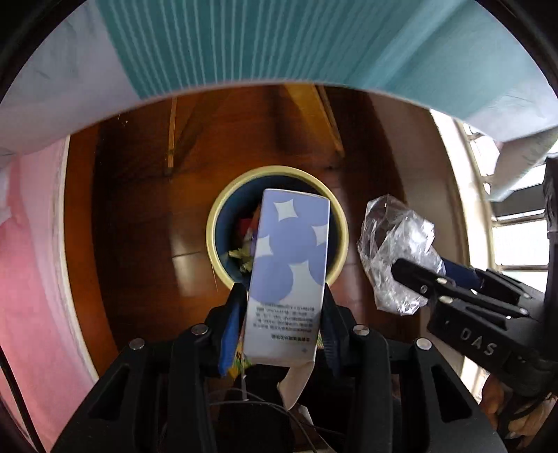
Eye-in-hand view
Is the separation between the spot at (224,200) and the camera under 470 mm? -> yes
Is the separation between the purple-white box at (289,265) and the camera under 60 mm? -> no
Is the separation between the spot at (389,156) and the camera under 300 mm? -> no
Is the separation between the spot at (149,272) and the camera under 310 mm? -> no
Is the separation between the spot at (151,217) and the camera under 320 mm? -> no
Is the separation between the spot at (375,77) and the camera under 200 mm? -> yes
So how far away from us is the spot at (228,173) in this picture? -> 590 mm
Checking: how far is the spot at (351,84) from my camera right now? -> 92 mm
